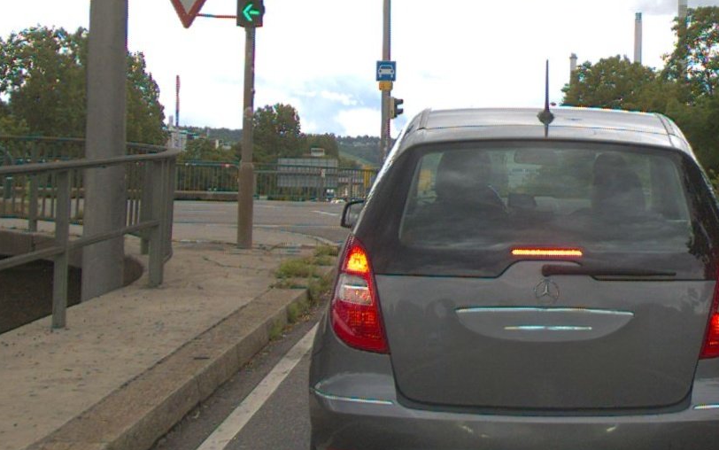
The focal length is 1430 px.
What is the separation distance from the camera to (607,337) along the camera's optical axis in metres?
5.05

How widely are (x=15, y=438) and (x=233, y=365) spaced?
2.28 meters

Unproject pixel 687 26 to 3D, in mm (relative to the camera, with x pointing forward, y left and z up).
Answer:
(74797, -17484, 10111)

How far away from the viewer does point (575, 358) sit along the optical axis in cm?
506

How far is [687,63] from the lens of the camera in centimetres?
7331

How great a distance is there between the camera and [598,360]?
5041 millimetres

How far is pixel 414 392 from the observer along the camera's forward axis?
5.14m

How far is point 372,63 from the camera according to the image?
43.6 m

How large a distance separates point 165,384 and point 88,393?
1.26 ft

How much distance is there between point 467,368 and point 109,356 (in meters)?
3.66

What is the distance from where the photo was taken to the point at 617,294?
16.7 feet

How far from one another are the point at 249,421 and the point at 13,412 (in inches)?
46.7

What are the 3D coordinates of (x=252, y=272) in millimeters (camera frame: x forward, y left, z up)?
(13183, 942, -400)

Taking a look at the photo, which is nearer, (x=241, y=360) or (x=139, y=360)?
(x=139, y=360)

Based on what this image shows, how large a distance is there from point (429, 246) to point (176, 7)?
10228 mm

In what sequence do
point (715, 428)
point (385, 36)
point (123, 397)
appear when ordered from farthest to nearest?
point (385, 36)
point (123, 397)
point (715, 428)

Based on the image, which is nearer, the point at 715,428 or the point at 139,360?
the point at 715,428

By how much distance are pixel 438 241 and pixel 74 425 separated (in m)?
2.05

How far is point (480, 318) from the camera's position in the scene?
5072 millimetres

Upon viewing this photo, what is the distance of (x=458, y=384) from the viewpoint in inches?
200

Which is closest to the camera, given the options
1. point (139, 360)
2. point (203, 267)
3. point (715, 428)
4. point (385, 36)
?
point (715, 428)

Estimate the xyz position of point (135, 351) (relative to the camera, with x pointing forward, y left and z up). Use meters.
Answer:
(8.55, 1.27, -0.68)

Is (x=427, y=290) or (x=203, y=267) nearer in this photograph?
(x=427, y=290)
